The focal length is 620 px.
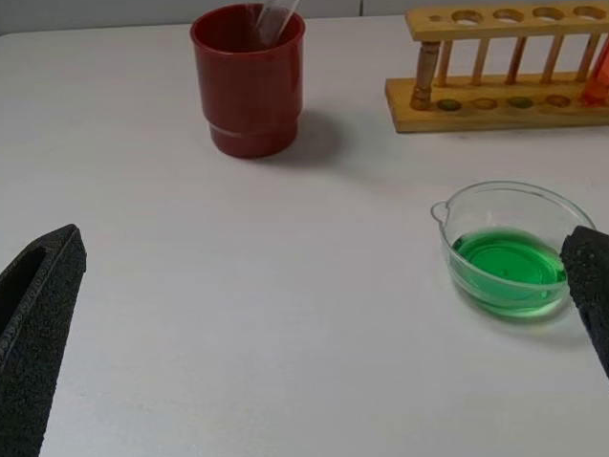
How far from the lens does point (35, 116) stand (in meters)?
0.519

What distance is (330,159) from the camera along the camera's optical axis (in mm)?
475

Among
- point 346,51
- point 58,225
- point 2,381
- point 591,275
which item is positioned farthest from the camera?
point 346,51

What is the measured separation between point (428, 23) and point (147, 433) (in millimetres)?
330

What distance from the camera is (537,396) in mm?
324

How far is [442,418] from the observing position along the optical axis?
1.031 feet

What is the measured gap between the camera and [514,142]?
19.29 inches

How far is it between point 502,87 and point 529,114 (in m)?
0.043

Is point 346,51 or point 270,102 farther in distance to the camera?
point 346,51

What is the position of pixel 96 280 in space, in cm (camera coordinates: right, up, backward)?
(-13.2, -3.3, -38.3)

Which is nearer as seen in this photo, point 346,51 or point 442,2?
point 346,51

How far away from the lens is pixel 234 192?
0.446 m

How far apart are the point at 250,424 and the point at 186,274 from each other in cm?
11.4

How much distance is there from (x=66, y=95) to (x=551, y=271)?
0.421 m

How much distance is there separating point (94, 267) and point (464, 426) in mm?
243

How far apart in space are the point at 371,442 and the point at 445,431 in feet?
0.126

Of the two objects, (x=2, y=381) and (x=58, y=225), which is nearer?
(x=2, y=381)

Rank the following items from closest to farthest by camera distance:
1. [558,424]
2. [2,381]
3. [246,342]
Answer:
1. [2,381]
2. [558,424]
3. [246,342]

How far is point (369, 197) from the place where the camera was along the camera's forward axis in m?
0.441

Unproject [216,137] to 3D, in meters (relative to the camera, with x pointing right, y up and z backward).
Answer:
(-0.068, 0.070, -0.479)

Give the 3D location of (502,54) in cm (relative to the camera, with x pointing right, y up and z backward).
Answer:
(18.3, 16.1, -58.9)

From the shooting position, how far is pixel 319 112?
522 millimetres

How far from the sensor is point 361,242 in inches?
16.08
